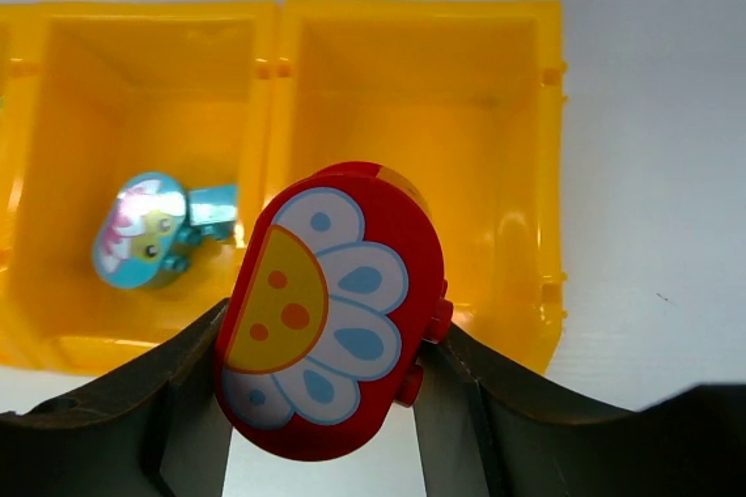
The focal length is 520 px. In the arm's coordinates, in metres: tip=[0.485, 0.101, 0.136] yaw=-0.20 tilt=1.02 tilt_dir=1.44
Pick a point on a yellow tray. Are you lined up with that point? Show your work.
Yellow tray: at (41, 103)
Where the gripper would land, going straight down: (322, 310)
Offset right in the picture ≈ -0.139 m
Offset up in the picture ≈ 0.096 m
Picture right, in the arm's axes = (cos(yaw), sin(yaw)) = (cos(-0.20), sin(-0.20)) = (0.980, -0.199)
Picture up, in the arm's axes = (-sin(yaw), cos(yaw)) = (0.199, 0.980)
Move = offset right · picture right + offset up · picture up = -0.139 · (0.980, -0.199) + 0.096 · (0.199, 0.980) = (-0.117, 0.122) m
Goal = tip + move = (0.485, 0.101) + (-0.117, 0.122) = (0.368, 0.223) m
Distance to move = √((-0.117)² + 0.122²) = 0.169 m
Lined up (within 0.02 m)? 0.169 ≥ 0.02, so no
